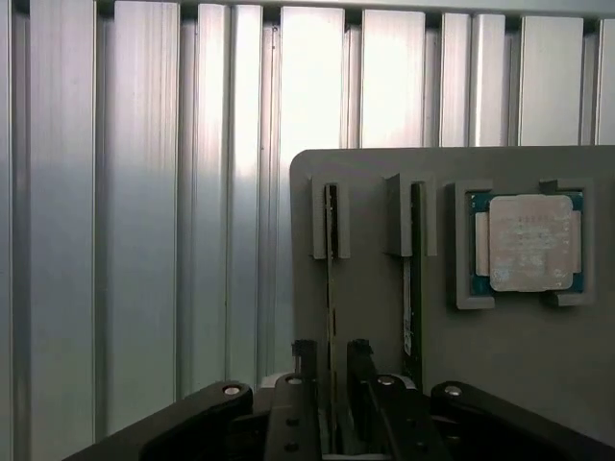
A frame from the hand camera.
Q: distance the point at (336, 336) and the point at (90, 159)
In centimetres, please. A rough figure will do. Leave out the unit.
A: 14
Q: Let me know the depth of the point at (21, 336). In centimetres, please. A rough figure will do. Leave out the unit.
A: 18
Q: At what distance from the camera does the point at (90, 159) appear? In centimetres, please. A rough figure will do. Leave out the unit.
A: 18
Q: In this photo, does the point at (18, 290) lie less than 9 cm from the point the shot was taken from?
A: no
